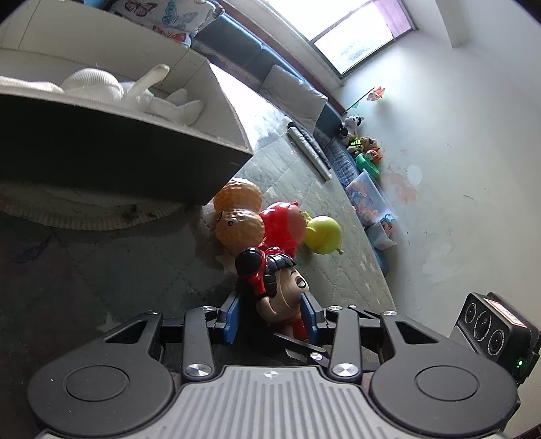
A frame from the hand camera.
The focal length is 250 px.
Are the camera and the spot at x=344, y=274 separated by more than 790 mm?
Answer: no
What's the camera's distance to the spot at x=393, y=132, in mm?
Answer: about 2079 mm
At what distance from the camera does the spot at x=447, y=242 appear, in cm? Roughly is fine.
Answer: about 164 cm
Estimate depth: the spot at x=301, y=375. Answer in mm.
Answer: about 61 mm
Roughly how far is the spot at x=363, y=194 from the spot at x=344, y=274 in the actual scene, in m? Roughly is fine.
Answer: about 1.66 m
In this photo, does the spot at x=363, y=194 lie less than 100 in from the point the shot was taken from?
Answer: yes
